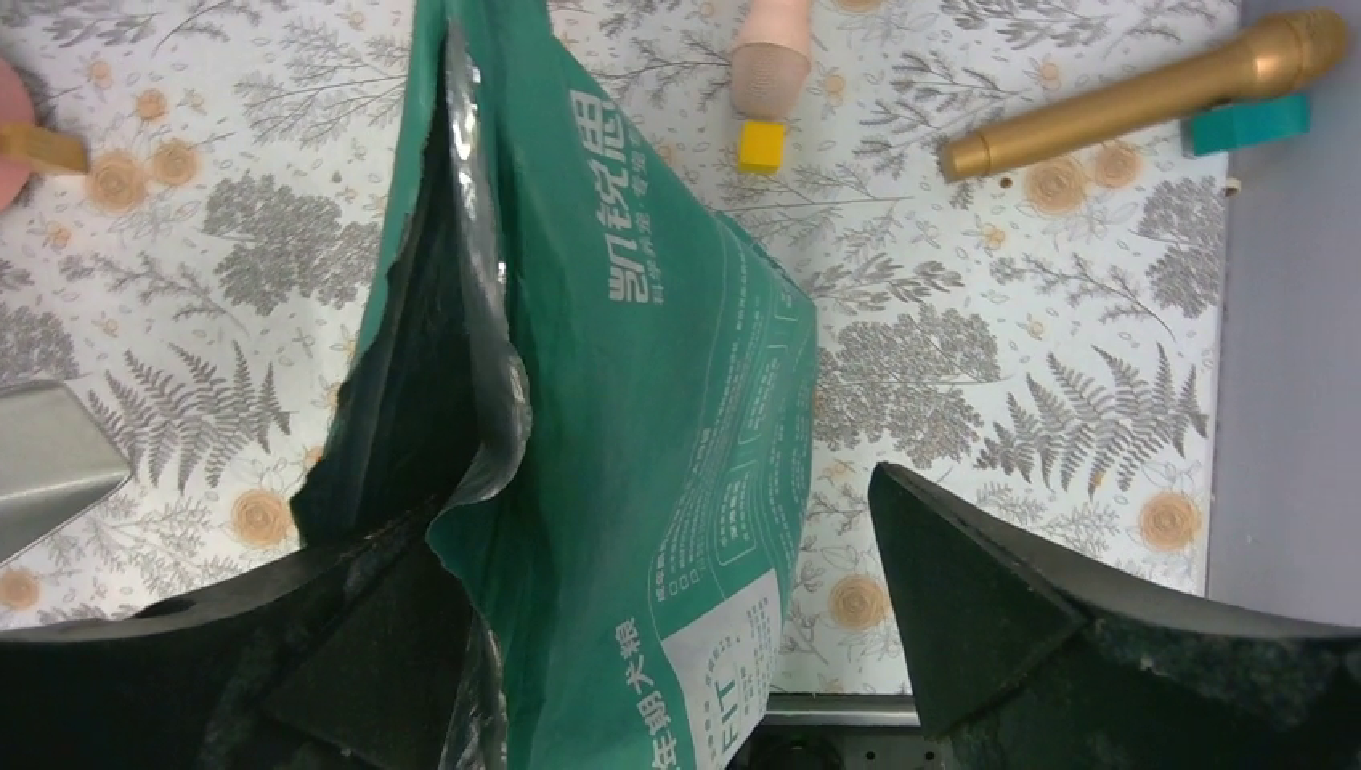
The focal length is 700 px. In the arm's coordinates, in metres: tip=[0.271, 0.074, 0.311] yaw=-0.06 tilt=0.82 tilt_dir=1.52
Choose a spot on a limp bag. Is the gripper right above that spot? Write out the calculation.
Limp bag: pixel (621, 560)
Going straight down, the gripper lands at: (694, 393)
Offset right in the picture ≈ -0.013 m
Offset up in the picture ≈ -0.017 m
Picture right, in the arm's axes = (cos(yaw), sin(yaw)) = (cos(-0.06), sin(-0.06)) = (0.998, -0.060)
Picture up, in the arm's axes = (-sin(yaw), cos(yaw)) = (0.060, 0.998)
Move = offset right × picture right + offset up × picture up = -0.013 × (0.998, -0.060) + (-0.017) × (0.060, 0.998) = (-0.014, -0.016) m
New position = tip + move = (0.271, 0.074) + (-0.014, -0.016) = (0.257, 0.058) m
Length of the move = √((-0.014)² + (-0.016)²) = 0.021 m
Lined up (within 0.02 m)? 0.021 ≥ 0.02, so no
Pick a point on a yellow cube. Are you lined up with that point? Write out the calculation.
Yellow cube: pixel (763, 135)
Going straight down, the gripper lands at: (694, 393)
Offset right in the picture ≈ 0.043 m
Offset up in the picture ≈ 0.158 m
Picture right, in the arm's axes = (cos(yaw), sin(yaw)) = (cos(-0.06), sin(-0.06)) = (0.998, -0.060)
Picture up, in the arm's axes = (-sin(yaw), cos(yaw)) = (0.060, 0.998)
Move = offset right × picture right + offset up × picture up = 0.043 × (0.998, -0.060) + 0.158 × (0.060, 0.998) = (0.052, 0.155) m
New position = tip + move = (0.271, 0.074) + (0.052, 0.155) = (0.323, 0.229) m
Length of the move = √(0.052² + 0.155²) = 0.163 m
Lined up (within 0.02 m)? 0.163 ≥ 0.02, so no
